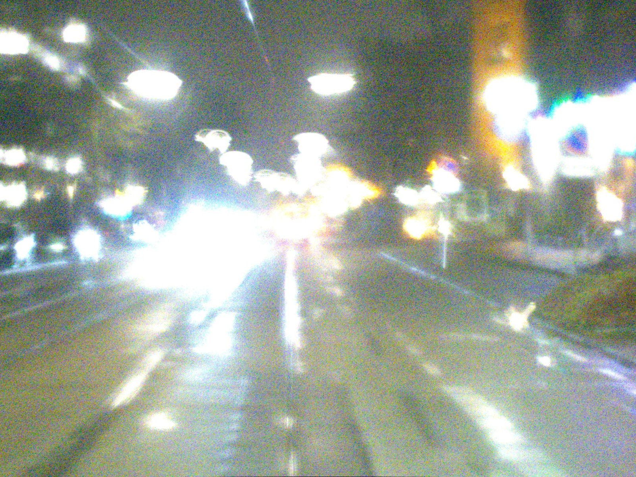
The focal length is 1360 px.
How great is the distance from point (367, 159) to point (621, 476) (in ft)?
105

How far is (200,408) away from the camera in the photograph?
11.6 meters

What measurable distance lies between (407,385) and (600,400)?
6.02 ft

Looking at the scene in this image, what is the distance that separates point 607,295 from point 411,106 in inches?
826

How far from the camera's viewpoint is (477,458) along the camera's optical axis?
926 cm

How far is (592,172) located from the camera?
2254 cm

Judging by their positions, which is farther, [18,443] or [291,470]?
[18,443]

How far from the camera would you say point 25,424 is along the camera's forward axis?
10453mm

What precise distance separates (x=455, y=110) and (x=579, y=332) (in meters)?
21.1

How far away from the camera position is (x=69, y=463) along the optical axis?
9.11 m

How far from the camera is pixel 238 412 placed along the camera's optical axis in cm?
1125

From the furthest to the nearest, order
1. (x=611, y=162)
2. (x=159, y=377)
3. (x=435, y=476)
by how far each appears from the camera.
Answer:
(x=611, y=162) → (x=159, y=377) → (x=435, y=476)

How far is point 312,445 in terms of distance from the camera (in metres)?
9.57

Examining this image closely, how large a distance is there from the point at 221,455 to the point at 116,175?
64.0 meters

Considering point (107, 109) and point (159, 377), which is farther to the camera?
point (107, 109)

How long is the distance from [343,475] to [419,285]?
31946mm

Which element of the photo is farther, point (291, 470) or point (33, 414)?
point (33, 414)

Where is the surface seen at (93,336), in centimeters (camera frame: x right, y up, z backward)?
(-319, -138, -1937)

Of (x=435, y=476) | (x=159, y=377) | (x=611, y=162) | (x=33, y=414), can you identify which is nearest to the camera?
(x=435, y=476)

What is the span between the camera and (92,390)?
1267 cm

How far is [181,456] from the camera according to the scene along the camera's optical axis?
9.08 meters

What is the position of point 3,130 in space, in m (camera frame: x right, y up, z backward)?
(-9.32, 3.17, -40.38)

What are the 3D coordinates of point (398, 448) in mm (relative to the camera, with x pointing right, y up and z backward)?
(562, -1464, -9569)
